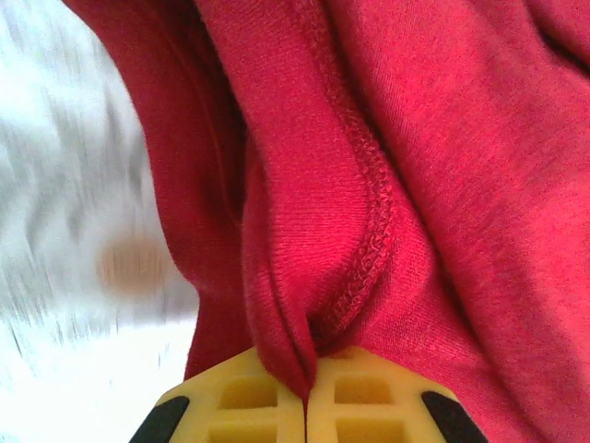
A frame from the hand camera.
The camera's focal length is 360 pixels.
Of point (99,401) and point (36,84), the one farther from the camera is point (36,84).
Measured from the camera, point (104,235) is 8.7 inches away.
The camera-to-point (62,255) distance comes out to 8.2 inches.
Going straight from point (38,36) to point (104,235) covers 5.9 inches.
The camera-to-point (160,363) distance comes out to 8.2 inches.
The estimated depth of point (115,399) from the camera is 7.7 inches.
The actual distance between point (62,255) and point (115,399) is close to 3.5 inches.
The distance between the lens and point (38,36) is 9.6 inches.
